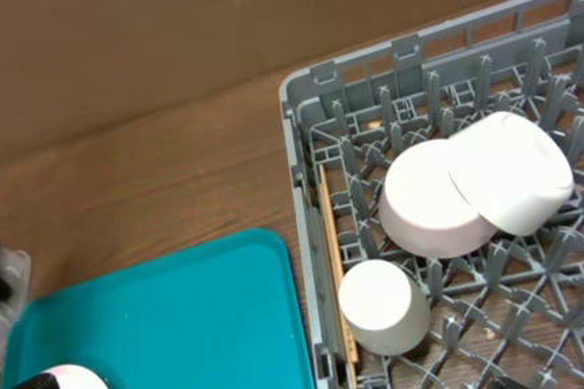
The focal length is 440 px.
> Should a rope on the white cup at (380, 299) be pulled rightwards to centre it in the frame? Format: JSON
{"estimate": "no"}
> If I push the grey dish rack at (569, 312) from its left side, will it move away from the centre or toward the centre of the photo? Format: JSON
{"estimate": "away from the centre"}
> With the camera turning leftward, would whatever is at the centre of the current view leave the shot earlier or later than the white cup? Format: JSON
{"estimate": "later"}
